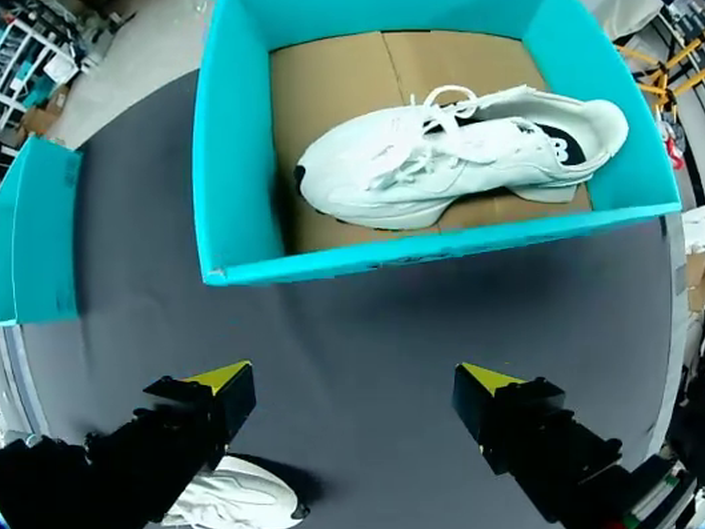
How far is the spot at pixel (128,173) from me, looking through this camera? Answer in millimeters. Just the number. 286
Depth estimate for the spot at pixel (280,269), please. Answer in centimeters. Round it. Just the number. 13
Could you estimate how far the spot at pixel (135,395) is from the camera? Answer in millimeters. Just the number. 277
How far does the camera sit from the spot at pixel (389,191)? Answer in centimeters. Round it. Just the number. 19
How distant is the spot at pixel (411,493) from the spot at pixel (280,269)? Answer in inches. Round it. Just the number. 12
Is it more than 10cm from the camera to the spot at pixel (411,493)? yes
